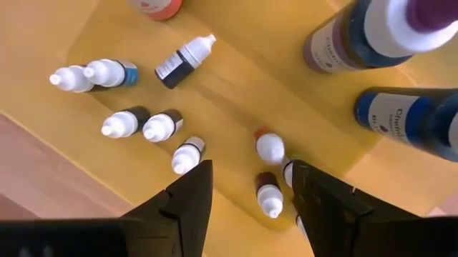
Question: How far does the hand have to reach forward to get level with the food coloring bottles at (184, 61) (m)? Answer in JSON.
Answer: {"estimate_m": 0.072}

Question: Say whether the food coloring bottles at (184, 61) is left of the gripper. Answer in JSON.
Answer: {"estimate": true}

